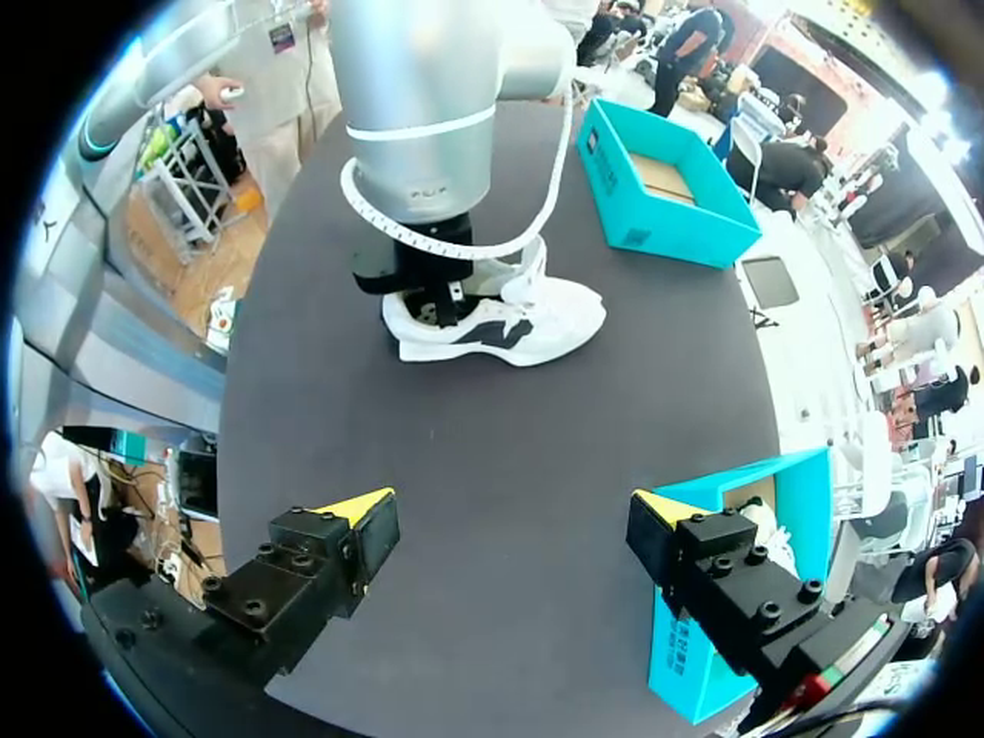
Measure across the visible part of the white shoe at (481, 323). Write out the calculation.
True span ≈ 25.4 cm
Edge pixels: (400, 354), (581, 286)
Apparent span = √((581 − 400)² + (354 − 286)²) = 193 px
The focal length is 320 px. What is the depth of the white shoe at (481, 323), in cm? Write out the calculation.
Distance from the camera = focal length × true span ÷ apparent span = 320 × 25.4 ÷ 193 = 42.1 cm
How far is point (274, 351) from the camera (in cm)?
38.6
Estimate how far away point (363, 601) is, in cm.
31.1
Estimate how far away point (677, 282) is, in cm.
53.3
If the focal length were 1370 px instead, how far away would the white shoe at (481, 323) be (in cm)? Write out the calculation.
Distance from the camera = focal length × true span ÷ apparent span = 1370 × 25.4 ÷ 193 = 180.3 cm
